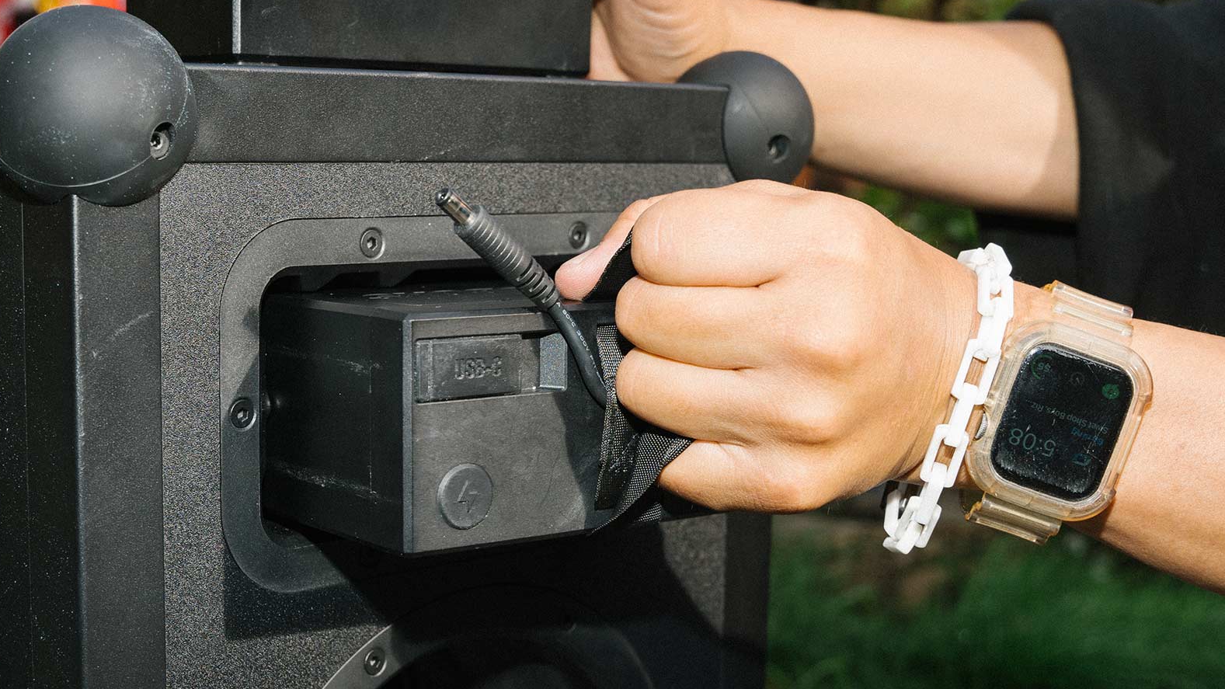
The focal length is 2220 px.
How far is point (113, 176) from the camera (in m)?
0.567
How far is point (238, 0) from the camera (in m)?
0.630
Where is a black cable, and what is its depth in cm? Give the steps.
Position in the image: (522, 279)
Endpoints: (447, 187), (603, 403)
Apparent span = sqrt((603 - 447)^2 + (403 - 187)^2) = 266 px
Actual span: about 6.9 cm
Distance from the camera = focal length * actual span / apparent span = 2220 * 6.9 / 266 = 57.6 cm
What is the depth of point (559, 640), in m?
0.703
